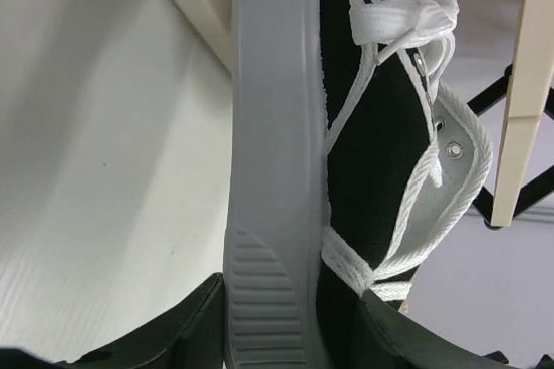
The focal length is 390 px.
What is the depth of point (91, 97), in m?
0.221
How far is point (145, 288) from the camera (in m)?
0.276
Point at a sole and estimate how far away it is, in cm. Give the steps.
Position in the image: (279, 364)
Opposite edges: (229, 205), (326, 198)
Size in pixels = √((326 − 229)² + (205 − 198)²) = 97 px
Physical size ≈ 3.2 cm
Distance from the camera = focal length × physical size ÷ size in pixels = 390 × 3.2 ÷ 97 = 12.9 cm
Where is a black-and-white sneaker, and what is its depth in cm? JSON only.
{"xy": [394, 150], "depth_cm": 13.0}
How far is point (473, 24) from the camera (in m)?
0.529
